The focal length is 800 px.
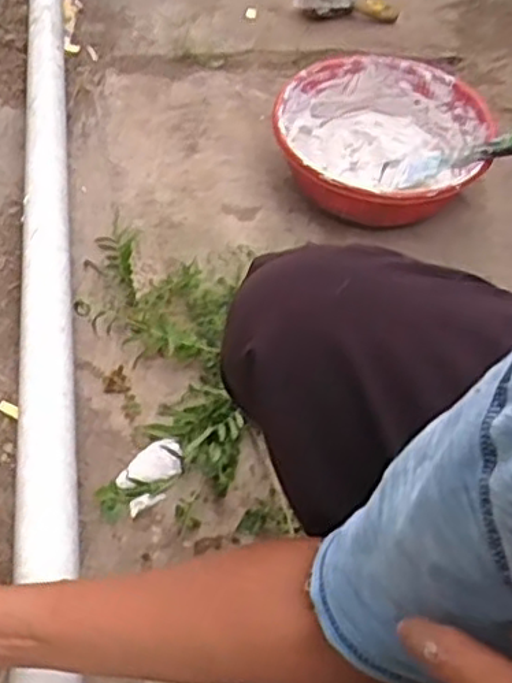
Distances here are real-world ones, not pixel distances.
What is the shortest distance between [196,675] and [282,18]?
107.1cm

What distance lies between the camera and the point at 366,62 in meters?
1.029

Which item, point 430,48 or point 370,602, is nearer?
point 370,602

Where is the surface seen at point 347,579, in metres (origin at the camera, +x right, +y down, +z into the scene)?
(0.041, 0.108, 0.370)

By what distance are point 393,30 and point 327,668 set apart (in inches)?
41.77

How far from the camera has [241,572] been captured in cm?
43.8

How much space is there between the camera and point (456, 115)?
1.007 m

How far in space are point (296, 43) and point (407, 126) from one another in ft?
0.970

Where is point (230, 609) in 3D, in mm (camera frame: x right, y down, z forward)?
(-14, 142, 430)

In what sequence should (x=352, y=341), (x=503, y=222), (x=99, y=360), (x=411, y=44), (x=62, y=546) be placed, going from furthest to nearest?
1. (x=411, y=44)
2. (x=503, y=222)
3. (x=99, y=360)
4. (x=62, y=546)
5. (x=352, y=341)

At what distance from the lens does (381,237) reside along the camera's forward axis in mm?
966

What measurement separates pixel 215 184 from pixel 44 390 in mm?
416

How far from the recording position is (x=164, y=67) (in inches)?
44.91

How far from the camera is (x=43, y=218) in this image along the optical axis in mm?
803

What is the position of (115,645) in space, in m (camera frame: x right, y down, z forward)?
(-0.079, 0.170, 0.454)

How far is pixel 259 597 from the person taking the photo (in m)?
0.427

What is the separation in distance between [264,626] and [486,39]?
1078mm

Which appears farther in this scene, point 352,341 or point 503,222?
point 503,222

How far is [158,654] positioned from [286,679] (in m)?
0.073

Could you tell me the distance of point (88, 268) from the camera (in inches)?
35.59

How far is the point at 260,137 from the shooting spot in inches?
42.23

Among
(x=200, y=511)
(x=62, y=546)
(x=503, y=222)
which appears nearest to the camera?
(x=62, y=546)

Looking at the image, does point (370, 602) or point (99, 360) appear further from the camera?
point (99, 360)
